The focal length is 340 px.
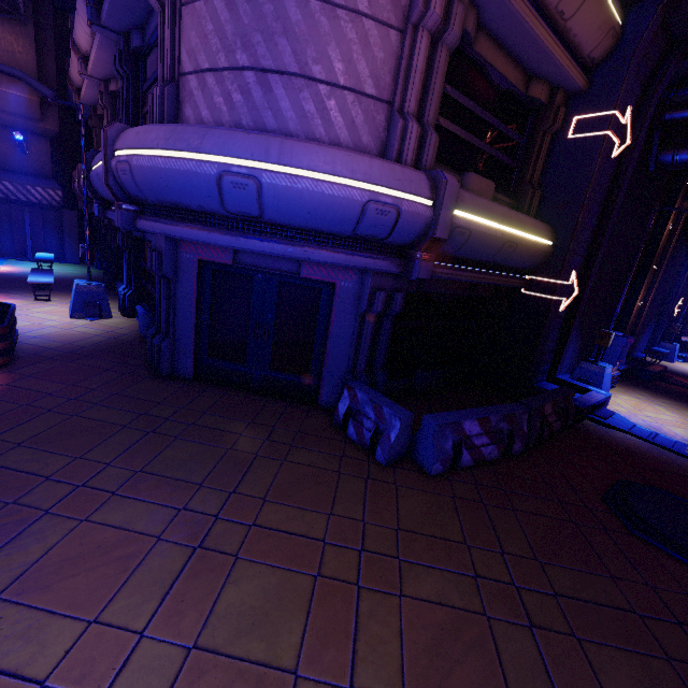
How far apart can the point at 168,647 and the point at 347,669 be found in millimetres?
1488

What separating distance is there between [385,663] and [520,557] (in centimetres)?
229

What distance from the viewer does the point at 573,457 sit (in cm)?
697

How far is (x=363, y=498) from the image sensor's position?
486 cm

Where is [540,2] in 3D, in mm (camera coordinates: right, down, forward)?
(3620, -6298, 6348)

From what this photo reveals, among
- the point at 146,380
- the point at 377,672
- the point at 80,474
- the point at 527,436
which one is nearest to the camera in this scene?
the point at 377,672

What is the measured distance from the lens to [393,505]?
189 inches

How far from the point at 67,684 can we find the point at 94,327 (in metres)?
9.34

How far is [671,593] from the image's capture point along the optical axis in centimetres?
413

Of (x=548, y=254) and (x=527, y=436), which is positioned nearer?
(x=527, y=436)

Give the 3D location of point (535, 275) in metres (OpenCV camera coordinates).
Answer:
(5.14, -1.83, 9.22)

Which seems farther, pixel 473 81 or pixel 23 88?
pixel 23 88

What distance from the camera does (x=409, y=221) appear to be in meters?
5.50

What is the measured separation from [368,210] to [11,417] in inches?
250

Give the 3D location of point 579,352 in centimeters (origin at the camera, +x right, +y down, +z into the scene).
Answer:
(897, 31, 1307)

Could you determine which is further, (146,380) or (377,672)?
(146,380)

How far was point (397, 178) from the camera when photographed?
522 cm

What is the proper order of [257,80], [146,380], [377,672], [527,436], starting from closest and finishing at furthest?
[377,672] < [257,80] < [527,436] < [146,380]

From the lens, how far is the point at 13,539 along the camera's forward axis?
348 centimetres

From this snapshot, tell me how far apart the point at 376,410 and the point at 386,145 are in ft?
14.9

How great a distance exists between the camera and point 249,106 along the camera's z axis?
17.9 feet

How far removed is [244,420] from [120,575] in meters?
3.13

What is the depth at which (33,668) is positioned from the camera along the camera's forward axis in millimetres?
2561
